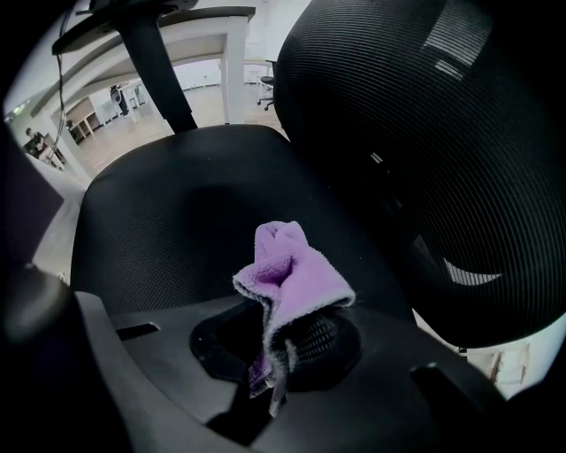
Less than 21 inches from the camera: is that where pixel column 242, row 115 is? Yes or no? no
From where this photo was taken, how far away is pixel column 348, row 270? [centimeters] Looks like 13.3 centimeters.
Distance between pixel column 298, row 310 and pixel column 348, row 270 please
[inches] About 3.4 inches.
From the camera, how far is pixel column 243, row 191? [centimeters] Estimated at 15.8 centimeters.
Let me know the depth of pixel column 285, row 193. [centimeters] Roughly 17.1 centimeters from the viewpoint.
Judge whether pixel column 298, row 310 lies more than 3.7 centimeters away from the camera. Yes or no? yes
